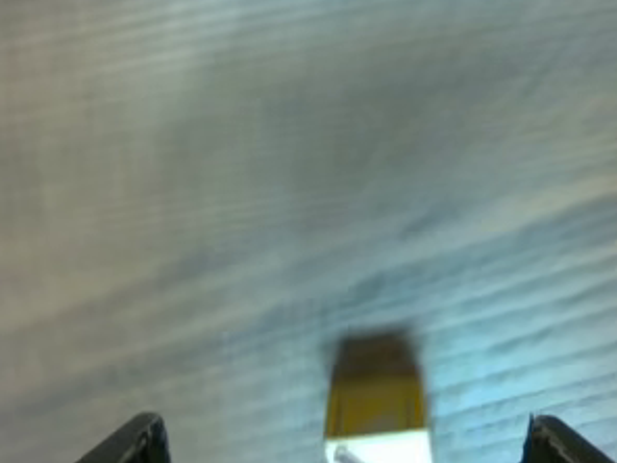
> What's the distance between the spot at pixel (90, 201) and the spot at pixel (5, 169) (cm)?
3 centimetres
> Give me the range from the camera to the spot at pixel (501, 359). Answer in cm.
21 centimetres
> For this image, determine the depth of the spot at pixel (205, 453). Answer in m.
0.23 metres
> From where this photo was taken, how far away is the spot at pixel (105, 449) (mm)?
82 millimetres
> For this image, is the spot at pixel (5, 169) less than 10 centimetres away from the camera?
no
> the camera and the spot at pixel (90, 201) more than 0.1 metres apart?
yes
